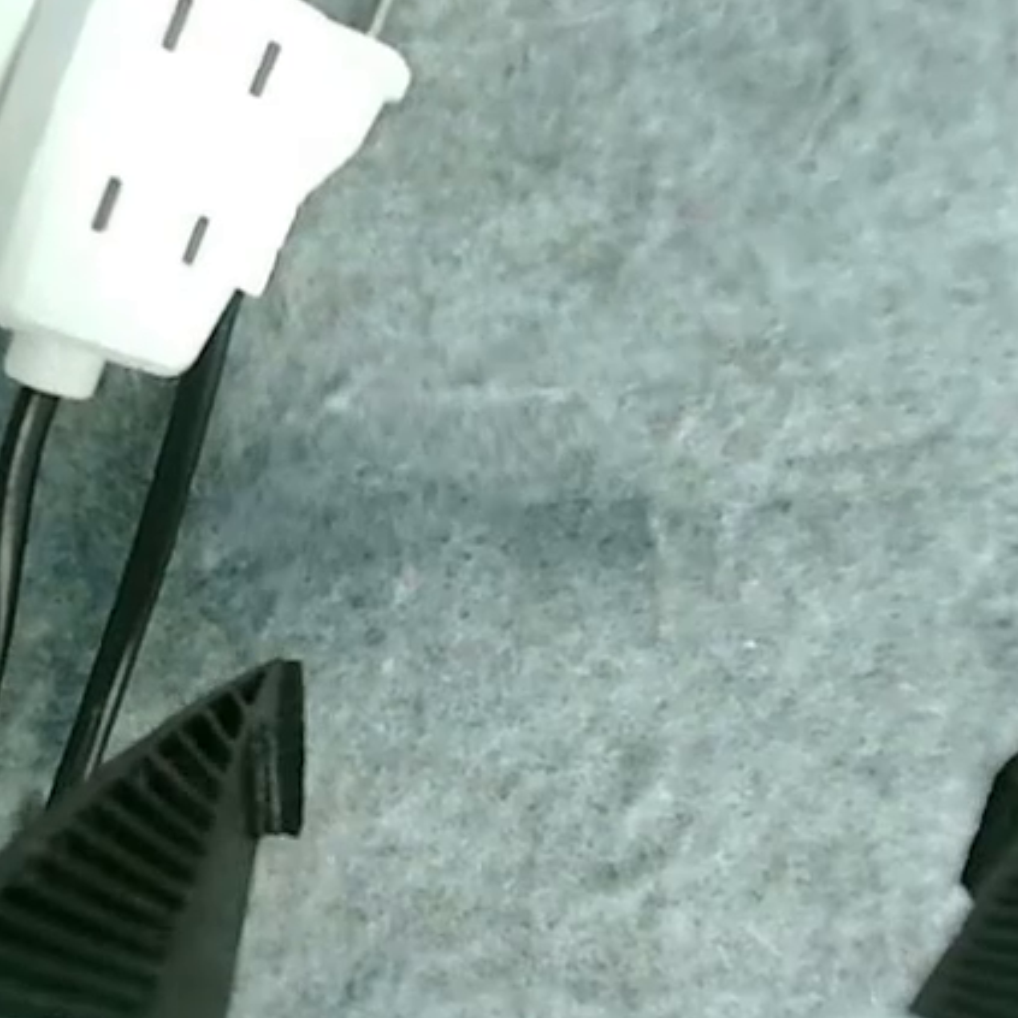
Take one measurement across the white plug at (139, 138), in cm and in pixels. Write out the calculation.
Physical size ≈ 3.8 cm
Opposite edges: (11, 91), (302, 200)
Size in the image = √((302 − 11)² + (200 − 91)²) = 311 px
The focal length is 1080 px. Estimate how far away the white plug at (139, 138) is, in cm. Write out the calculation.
Depth = focal length × physical size / size in the image = 1080 × 3.8 / 311 = 13.2 cm
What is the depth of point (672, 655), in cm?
15.9
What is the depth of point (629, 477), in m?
0.159
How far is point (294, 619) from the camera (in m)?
0.162
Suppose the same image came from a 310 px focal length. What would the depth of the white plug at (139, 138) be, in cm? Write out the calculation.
Depth = focal length × physical size / size in the image = 310 × 3.8 / 311 = 3.8 cm
